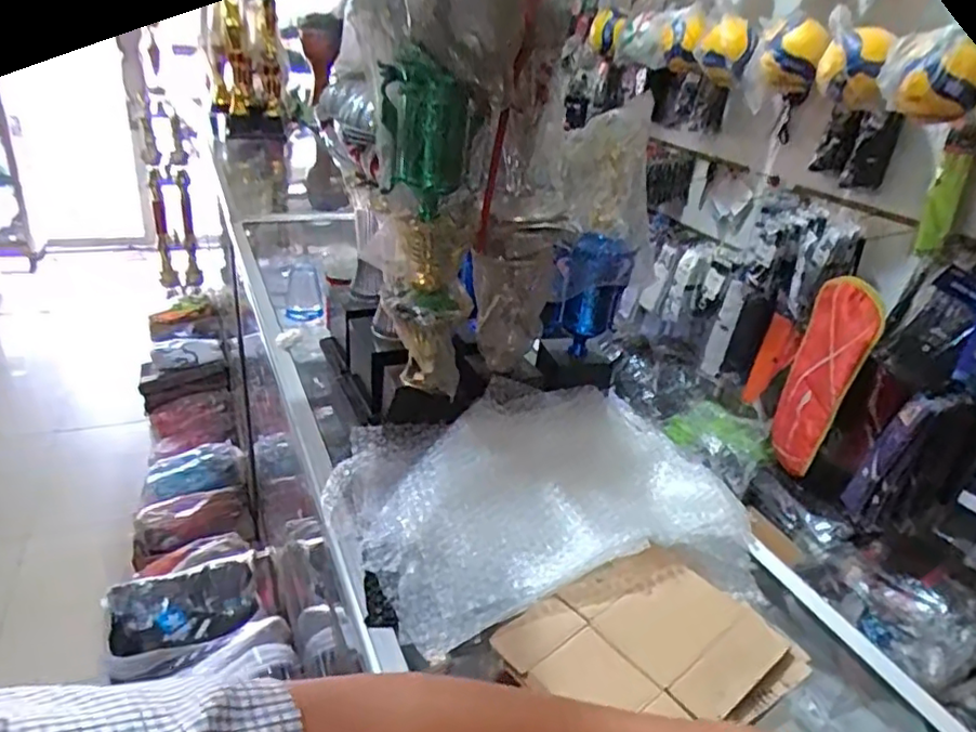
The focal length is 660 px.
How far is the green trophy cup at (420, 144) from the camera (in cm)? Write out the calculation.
Endpoints: (424, 52), (424, 220)
Actual size ≈ 16.6 cm
Size in the image = 220 − 52 = 168 px
Depth = focal length × actual size / size in the image = 660 × 16.6 / 168 = 65.2 cm
